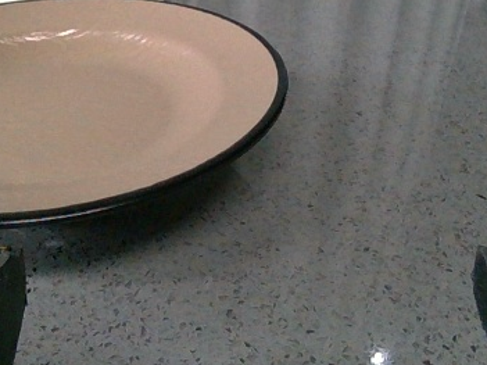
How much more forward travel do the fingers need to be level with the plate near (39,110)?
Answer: About 18.7 centimeters
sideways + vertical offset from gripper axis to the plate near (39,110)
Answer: 9.0 centimeters to the left, 6.6 centimeters down
